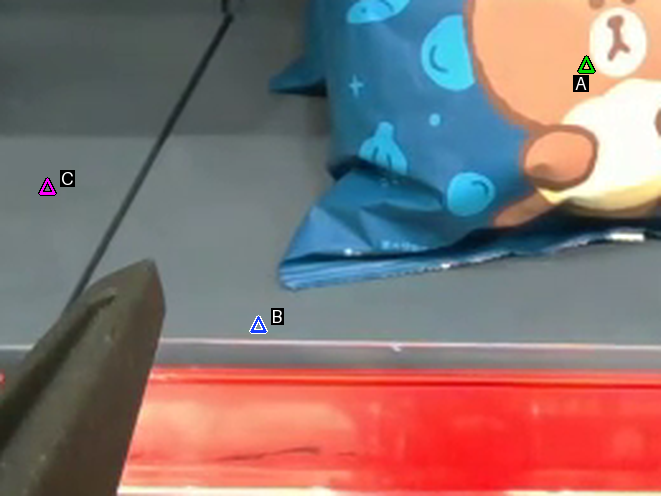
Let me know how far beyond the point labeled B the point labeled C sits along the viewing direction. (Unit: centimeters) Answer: 7.3
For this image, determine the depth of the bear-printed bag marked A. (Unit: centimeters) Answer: 26.4
